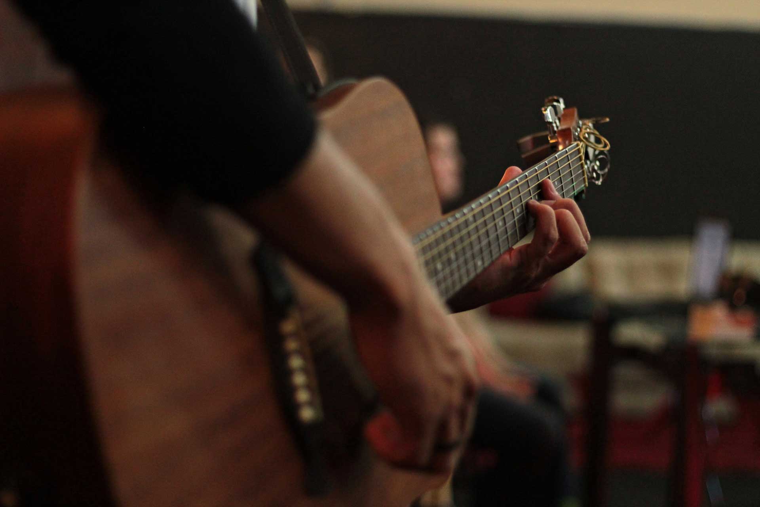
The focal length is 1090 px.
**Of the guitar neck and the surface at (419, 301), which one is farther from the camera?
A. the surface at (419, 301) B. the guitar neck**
B

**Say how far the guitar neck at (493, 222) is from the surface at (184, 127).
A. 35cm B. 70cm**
A

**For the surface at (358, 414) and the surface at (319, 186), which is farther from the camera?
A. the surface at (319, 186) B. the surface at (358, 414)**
B

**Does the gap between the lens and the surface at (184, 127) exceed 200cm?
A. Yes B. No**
B

